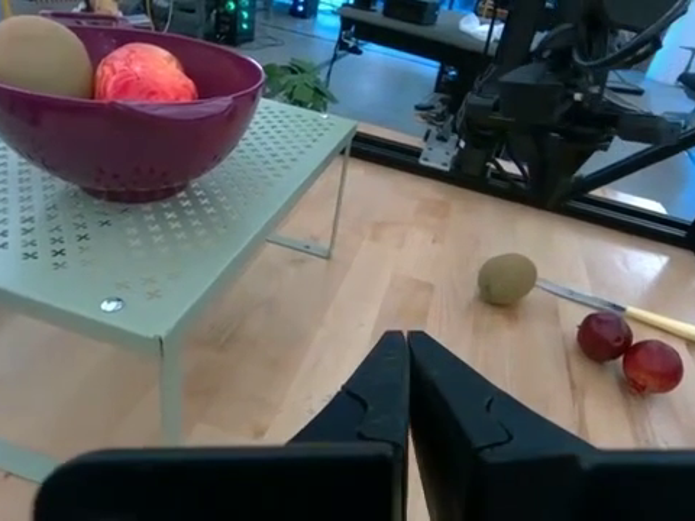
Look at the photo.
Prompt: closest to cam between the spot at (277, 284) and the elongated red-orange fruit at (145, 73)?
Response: the elongated red-orange fruit at (145, 73)

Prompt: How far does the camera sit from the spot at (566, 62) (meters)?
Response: about 0.381m

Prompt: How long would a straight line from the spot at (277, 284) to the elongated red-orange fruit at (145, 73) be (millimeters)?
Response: about 266mm

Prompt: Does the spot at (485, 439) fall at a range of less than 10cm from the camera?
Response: yep

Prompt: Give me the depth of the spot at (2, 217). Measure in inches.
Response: about 9.3in

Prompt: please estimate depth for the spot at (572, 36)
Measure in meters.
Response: about 0.376m

